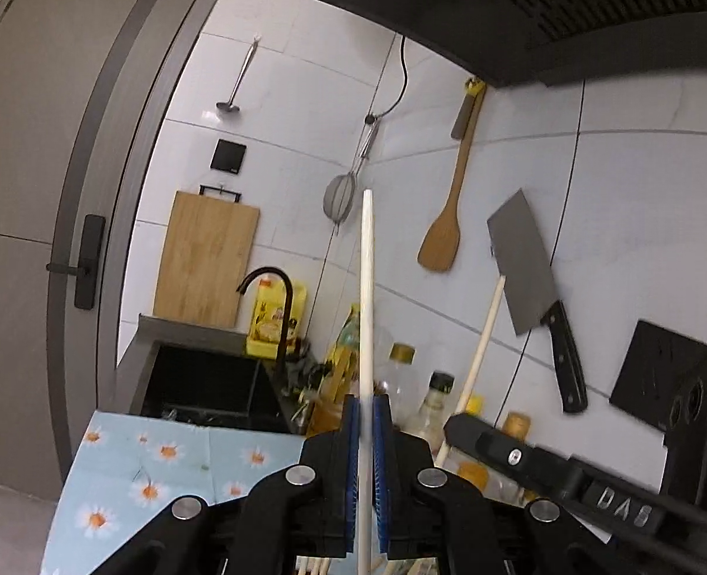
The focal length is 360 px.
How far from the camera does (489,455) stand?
5.62 inches

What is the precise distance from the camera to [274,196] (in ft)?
3.400

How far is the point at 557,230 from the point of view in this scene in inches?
15.58

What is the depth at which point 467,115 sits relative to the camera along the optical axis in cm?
57.0

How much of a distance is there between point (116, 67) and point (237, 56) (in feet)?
1.267

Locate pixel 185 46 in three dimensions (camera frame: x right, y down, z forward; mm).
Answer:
(-508, -733, 832)

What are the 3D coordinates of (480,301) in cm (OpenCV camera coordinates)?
(18.2, 1.9, 49.9)

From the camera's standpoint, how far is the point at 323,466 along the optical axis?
8.4cm

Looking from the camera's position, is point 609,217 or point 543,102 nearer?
point 609,217

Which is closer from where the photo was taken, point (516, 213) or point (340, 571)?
point (340, 571)

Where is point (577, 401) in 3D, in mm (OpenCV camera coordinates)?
(231, 114, 311)

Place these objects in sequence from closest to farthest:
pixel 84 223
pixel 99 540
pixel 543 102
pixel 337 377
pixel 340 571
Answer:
pixel 99 540, pixel 340 571, pixel 543 102, pixel 337 377, pixel 84 223

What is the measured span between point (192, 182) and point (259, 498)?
3.395 ft

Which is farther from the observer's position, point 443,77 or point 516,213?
point 443,77

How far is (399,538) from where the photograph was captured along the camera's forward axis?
6.2 centimetres

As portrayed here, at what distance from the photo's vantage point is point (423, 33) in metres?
0.428

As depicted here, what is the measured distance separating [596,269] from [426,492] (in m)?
0.372

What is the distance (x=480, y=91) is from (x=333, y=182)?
19.98 inches

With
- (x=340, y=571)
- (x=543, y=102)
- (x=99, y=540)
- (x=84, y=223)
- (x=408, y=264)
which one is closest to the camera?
(x=99, y=540)

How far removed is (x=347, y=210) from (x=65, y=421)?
118.4 cm

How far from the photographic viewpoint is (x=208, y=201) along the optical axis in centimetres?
95.2

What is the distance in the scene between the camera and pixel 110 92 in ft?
2.582

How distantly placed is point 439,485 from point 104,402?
0.704 m
